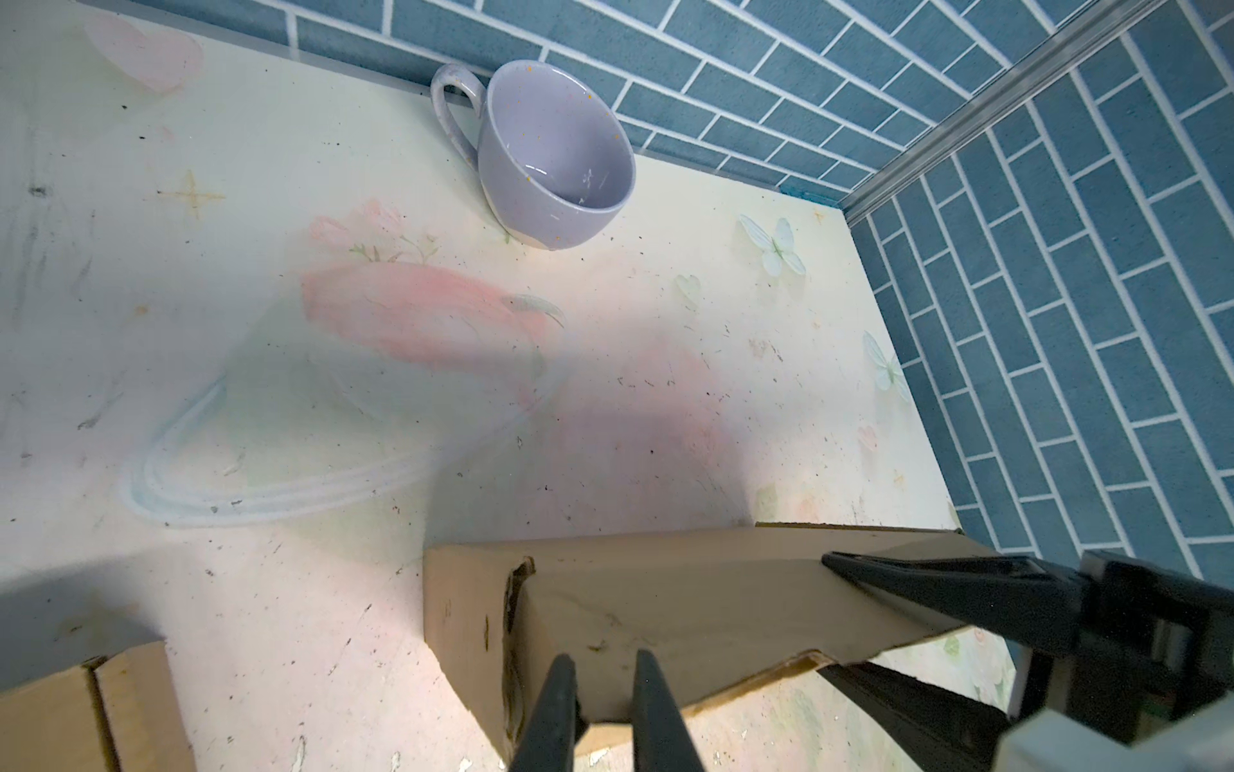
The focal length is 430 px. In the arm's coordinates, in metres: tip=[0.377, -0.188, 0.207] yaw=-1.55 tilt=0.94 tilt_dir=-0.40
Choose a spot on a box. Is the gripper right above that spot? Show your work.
Box: pixel (96, 716)
Going straight down, the gripper lands at: (527, 653)
Error right in the picture ≈ -0.119 m
Error up in the picture ≈ -0.023 m
Picture right, in the arm's axes = (cos(yaw), sin(yaw)) = (cos(-1.55), sin(-1.55)) = (0.021, -1.000)
Picture up, in the arm's axes = (-sin(yaw), cos(yaw)) = (1.000, 0.021)
Move = error right × picture right + error up × picture up = -0.119 × (0.021, -1.000) + (-0.023) × (1.000, 0.021) = (-0.025, 0.119) m
New position = tip + move = (0.377, -0.188) + (-0.025, 0.119) = (0.352, -0.069) m
Length of the move = √((-0.025)² + 0.119²) = 0.122 m
Lined up (within 0.02 m)? 0.122 ≥ 0.02, so no
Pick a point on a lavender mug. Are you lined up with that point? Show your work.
Lavender mug: pixel (550, 159)
Going straight down, the gripper lands at: (527, 653)
Error right in the picture ≈ 0.049 m
Error up in the picture ≈ 0.347 m
Picture right, in the arm's axes = (cos(yaw), sin(yaw)) = (cos(-1.55), sin(-1.55)) = (0.021, -1.000)
Picture up, in the arm's axes = (-sin(yaw), cos(yaw)) = (1.000, 0.021)
Move = error right × picture right + error up × picture up = 0.049 × (0.021, -1.000) + 0.347 × (1.000, 0.021) = (0.348, -0.042) m
New position = tip + move = (0.377, -0.188) + (0.348, -0.042) = (0.725, -0.230) m
Length of the move = √(0.348² + (-0.042)²) = 0.351 m
Lined up (within 0.02 m)? 0.351 ≥ 0.02, so no
